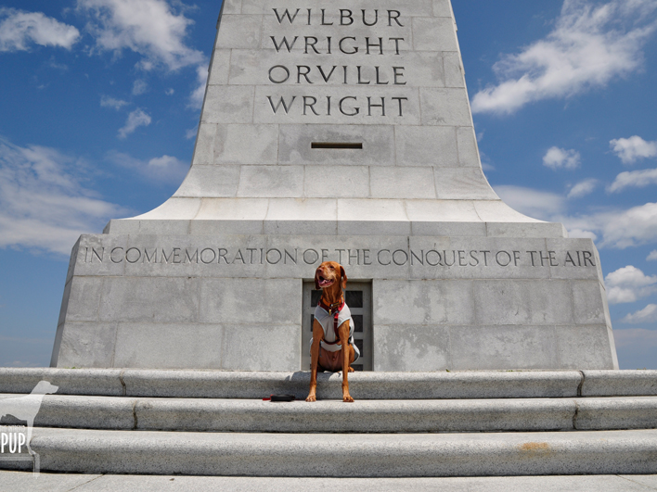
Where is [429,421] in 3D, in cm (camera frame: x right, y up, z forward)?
(117, -203, 526)

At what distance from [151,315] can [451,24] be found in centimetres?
925

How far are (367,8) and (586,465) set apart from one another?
10.3 metres

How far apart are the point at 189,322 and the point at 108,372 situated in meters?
2.00

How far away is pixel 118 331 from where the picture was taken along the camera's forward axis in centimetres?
809

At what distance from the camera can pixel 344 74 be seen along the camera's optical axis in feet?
34.0

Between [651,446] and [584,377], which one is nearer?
[651,446]

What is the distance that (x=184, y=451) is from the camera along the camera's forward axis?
4577 millimetres

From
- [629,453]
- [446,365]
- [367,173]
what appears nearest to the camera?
[629,453]

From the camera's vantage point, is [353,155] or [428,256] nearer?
[428,256]

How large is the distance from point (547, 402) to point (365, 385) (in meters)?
2.20

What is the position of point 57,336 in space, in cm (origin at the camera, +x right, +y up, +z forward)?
(-503, -169, 855)

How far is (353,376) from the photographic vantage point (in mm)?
5965

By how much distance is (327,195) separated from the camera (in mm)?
9517

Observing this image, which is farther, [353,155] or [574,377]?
[353,155]

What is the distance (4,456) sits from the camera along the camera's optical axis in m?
4.73

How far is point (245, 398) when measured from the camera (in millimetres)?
5932

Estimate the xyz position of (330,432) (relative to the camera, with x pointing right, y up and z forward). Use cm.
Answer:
(3, -213, 520)

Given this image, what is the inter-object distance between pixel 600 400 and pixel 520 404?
1038 millimetres

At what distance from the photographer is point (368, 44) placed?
10.6 meters

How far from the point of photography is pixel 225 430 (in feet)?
17.4

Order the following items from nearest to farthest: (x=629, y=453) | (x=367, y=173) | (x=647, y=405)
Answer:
(x=629, y=453) < (x=647, y=405) < (x=367, y=173)

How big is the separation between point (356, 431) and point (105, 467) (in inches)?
104
